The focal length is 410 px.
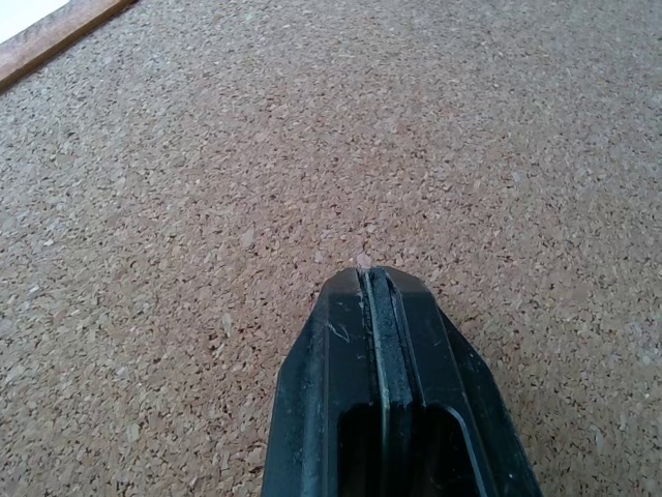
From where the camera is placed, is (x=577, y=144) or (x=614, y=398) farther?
(x=577, y=144)

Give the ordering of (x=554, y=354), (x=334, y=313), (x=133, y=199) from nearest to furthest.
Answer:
(x=334, y=313)
(x=554, y=354)
(x=133, y=199)

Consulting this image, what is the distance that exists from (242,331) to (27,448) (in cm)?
5.2

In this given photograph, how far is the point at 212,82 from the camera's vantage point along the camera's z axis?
148 mm

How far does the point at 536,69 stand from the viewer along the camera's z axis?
0.154 metres

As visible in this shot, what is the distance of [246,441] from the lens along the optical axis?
90mm

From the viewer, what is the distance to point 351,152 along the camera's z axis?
5.21 inches

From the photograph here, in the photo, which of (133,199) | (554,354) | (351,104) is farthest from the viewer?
(351,104)

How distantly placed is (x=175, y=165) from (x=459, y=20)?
130 millimetres

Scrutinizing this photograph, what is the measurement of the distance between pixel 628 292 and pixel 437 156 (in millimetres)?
66

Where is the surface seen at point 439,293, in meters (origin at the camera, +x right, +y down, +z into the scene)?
(0.029, 0.012, 0.109)

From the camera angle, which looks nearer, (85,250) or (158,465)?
(158,465)

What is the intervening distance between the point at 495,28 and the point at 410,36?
0.037 m

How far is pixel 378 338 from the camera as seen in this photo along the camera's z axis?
0.071 meters

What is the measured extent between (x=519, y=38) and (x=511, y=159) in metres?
0.067

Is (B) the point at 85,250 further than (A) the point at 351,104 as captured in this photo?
No

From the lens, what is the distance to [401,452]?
6.2 centimetres

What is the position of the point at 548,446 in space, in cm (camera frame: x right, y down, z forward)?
(4.9, 4.4, 9.1)

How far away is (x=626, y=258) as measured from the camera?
11.5cm

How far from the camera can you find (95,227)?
11.7 centimetres

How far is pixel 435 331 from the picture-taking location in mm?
69

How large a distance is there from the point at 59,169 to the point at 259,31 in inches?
3.60

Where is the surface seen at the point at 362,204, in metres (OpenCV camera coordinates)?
(0.009, -0.014, 0.123)
